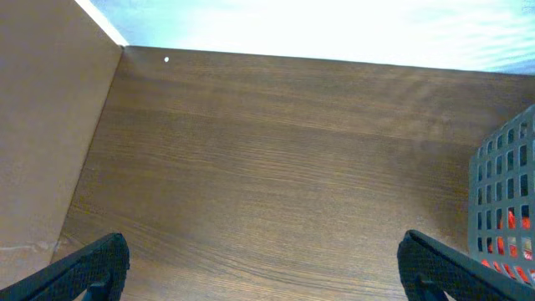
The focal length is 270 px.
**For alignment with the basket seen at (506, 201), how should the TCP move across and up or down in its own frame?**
Right: 30.1 centimeters and down: 13.4 centimeters.

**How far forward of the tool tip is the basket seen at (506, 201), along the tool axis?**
20.7 centimeters.

